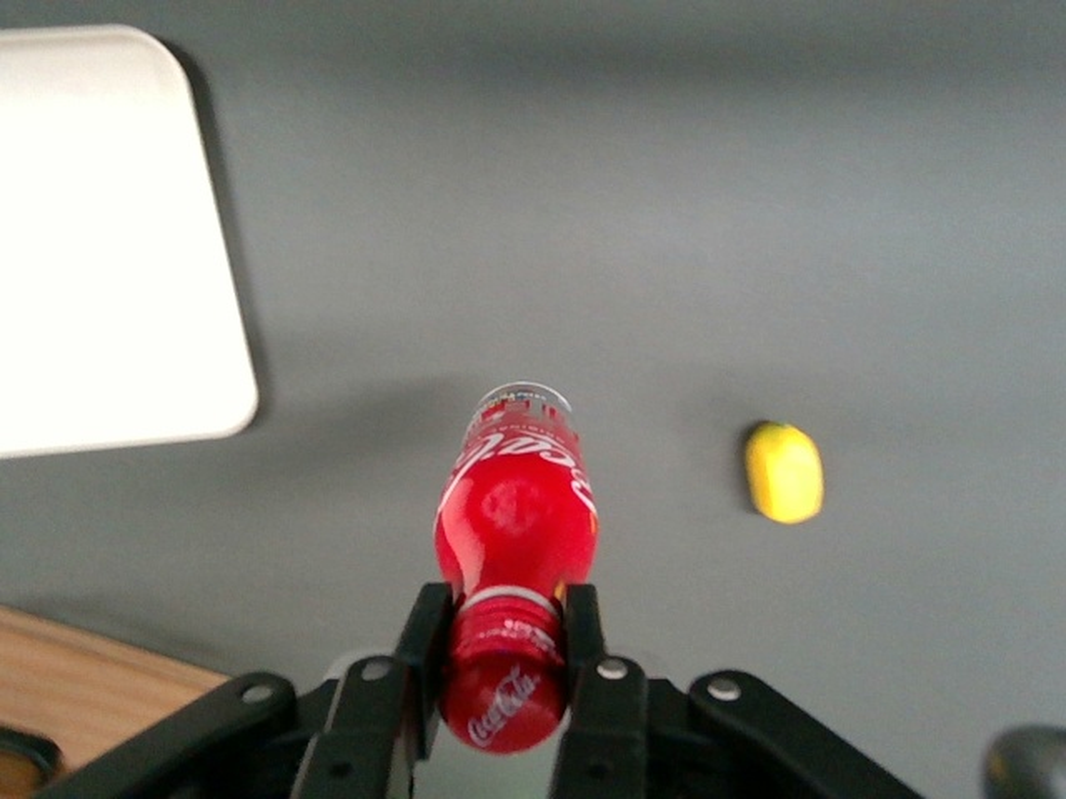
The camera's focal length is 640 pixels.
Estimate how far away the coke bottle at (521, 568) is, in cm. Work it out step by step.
Real span ≈ 4.2 cm
Endpoints: (440, 568), (590, 568)
Span in pixels = 590 − 440 = 150 px
Depth = focal length × real span ÷ span in pixels = 640 × 4.2 ÷ 150 = 17.9 cm
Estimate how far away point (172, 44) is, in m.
0.394
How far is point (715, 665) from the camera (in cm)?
57.4
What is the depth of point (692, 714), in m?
0.102
